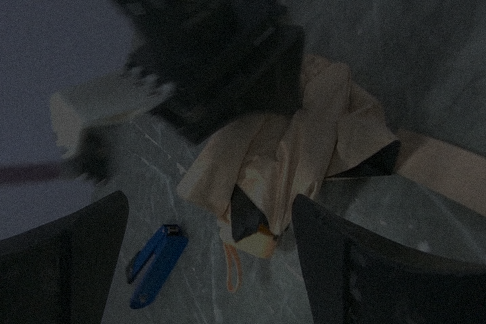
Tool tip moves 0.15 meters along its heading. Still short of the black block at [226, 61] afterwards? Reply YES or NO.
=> NO.
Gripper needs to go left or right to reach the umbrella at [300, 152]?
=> Right.
